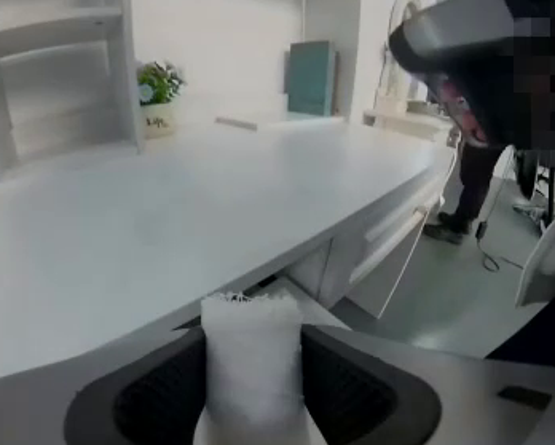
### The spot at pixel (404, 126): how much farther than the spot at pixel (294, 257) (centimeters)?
approximately 101.8 cm

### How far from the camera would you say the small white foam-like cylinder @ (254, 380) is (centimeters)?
approximately 8.2 cm

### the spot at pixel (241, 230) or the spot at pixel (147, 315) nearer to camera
the spot at pixel (147, 315)

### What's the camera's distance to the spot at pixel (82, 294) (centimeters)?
approximately 13.4 cm

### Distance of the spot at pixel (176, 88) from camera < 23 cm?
no

